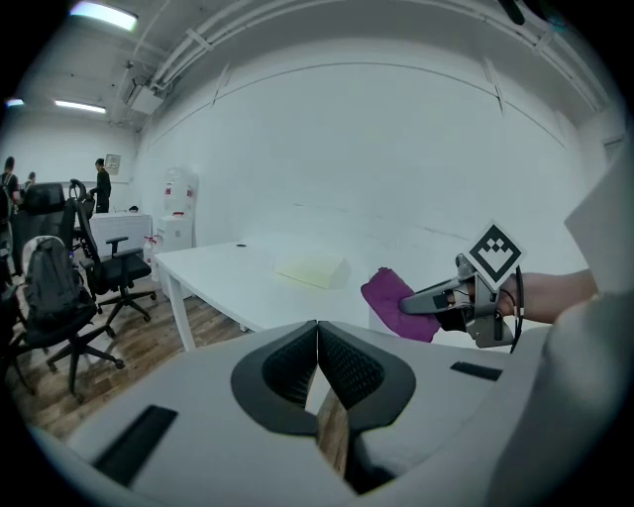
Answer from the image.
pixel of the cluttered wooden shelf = not found
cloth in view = YES
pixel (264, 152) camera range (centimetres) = 90
